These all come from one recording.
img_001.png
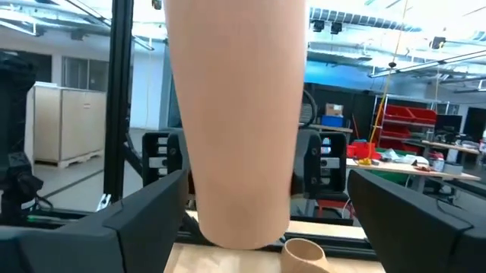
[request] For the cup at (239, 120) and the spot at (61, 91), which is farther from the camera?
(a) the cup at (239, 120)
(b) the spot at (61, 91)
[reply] b
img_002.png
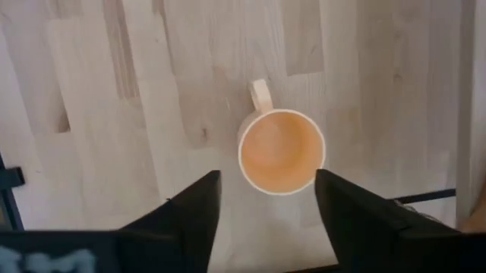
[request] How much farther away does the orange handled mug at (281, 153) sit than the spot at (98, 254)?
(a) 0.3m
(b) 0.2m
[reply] a
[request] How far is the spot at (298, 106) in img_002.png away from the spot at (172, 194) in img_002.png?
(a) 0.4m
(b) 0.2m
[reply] b
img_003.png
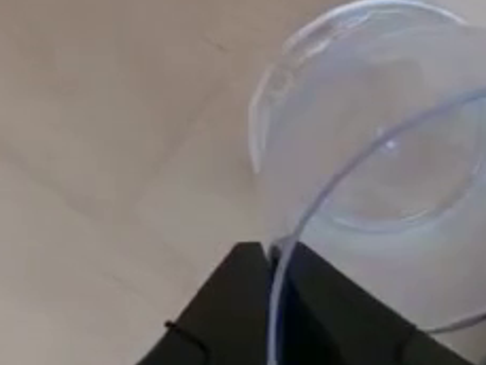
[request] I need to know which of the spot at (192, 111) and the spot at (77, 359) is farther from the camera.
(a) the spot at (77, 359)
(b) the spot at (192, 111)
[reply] a
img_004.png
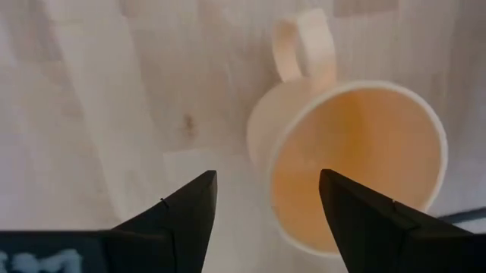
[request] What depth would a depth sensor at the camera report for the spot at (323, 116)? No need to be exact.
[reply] 0.2m.
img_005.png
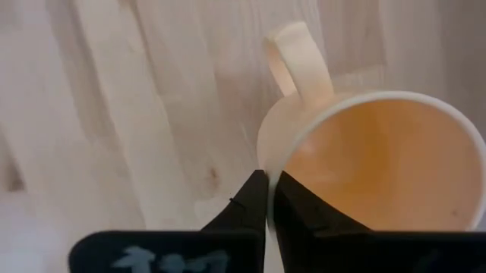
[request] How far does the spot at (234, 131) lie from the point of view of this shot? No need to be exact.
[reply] 0.2m.
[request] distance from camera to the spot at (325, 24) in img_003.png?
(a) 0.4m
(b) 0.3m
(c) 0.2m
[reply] c
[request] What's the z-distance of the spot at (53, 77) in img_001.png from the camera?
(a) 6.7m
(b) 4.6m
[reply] b
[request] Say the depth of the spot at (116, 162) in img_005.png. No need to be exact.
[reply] 0.2m.
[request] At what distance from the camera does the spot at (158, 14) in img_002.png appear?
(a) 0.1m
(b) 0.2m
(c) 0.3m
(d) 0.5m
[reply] c
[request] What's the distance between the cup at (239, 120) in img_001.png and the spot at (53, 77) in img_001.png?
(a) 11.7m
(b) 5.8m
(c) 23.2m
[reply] b
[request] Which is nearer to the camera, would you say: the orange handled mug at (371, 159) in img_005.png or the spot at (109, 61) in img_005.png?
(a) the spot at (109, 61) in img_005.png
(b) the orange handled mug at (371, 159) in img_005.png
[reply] b
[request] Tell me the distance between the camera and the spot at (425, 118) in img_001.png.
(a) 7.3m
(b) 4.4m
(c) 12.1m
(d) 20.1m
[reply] b
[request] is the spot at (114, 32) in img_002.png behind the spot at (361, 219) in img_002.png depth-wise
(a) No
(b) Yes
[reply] b
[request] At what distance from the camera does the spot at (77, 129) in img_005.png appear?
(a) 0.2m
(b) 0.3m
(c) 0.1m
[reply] a
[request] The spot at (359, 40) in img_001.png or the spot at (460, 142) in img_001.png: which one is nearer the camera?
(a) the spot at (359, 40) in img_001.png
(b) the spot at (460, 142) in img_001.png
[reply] b
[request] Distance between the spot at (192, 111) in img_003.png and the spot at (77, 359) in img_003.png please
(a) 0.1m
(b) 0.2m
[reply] a
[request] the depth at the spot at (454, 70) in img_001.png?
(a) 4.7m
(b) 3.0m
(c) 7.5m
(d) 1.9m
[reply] a
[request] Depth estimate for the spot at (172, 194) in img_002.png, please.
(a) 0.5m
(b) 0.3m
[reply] b
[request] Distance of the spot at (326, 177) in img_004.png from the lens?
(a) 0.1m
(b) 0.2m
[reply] a
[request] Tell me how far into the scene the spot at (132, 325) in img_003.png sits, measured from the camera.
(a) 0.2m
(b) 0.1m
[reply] a
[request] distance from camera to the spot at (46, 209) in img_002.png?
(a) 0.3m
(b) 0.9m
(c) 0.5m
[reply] a
